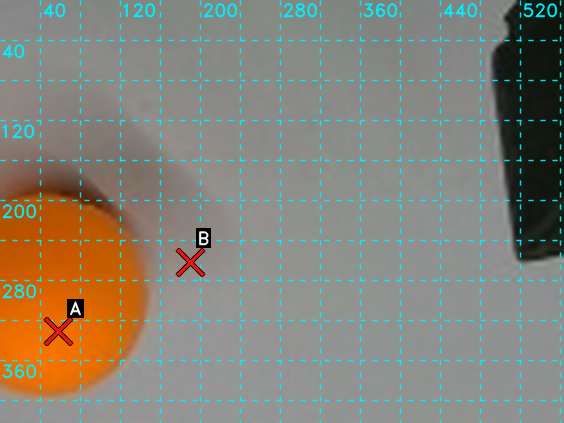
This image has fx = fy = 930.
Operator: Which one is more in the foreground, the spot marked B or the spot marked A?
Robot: spot marked A
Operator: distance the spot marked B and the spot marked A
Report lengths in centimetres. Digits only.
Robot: 4.6
